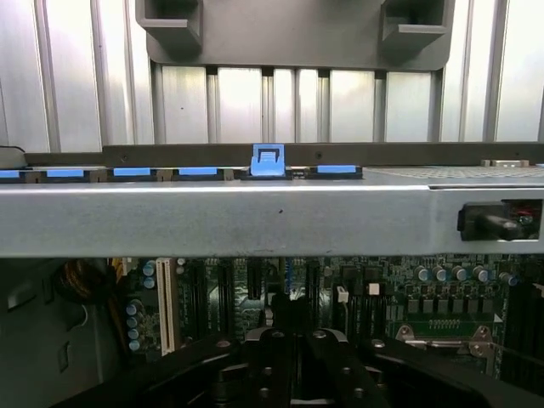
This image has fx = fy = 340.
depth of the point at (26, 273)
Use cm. approximately 15.9 cm
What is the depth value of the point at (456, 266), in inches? approximately 9.2 in
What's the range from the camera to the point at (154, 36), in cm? approximately 20.5 cm
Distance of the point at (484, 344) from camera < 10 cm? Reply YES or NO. NO
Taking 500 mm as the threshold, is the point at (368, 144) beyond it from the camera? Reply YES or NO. NO
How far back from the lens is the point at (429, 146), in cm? approximately 22.2 cm
